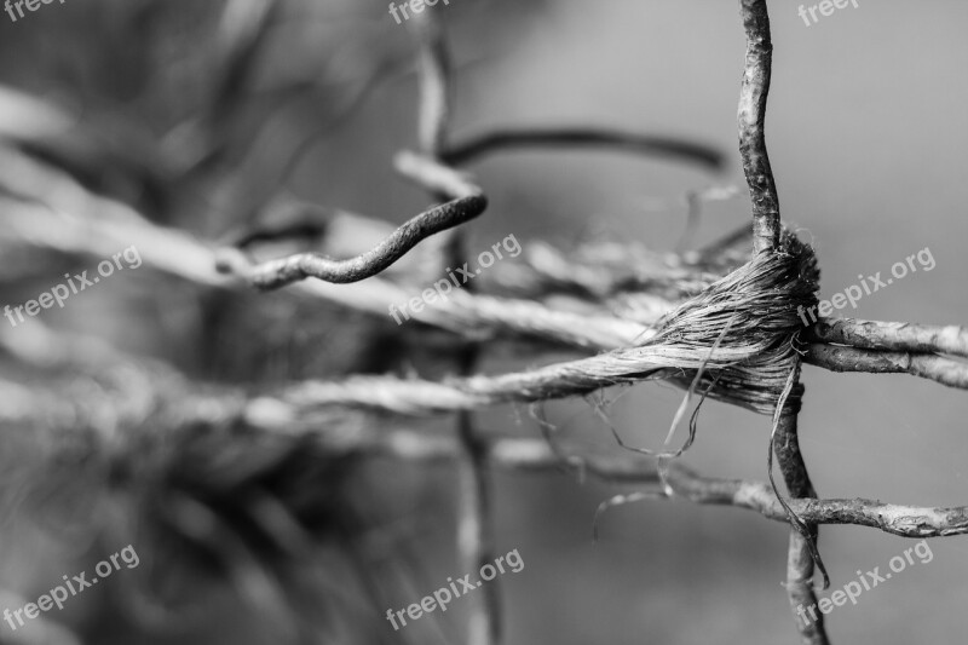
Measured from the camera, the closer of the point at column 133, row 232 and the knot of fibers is the knot of fibers.
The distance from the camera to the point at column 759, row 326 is 11.8 cm.
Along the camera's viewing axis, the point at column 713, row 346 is 11.8 cm out.
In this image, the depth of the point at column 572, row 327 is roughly 13.3 cm.
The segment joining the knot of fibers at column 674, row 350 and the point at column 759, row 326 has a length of 0.8 cm.
